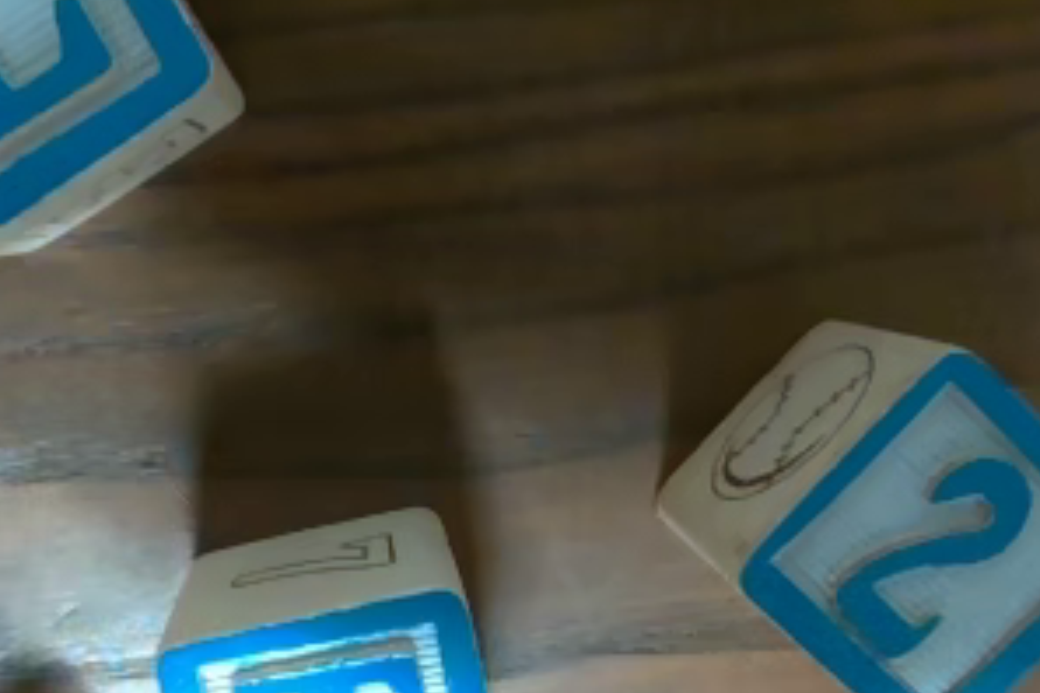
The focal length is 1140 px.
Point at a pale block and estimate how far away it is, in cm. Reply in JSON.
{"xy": [884, 498], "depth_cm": 10.5}
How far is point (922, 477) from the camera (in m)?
0.10
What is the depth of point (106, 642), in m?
0.14
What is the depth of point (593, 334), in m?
0.13
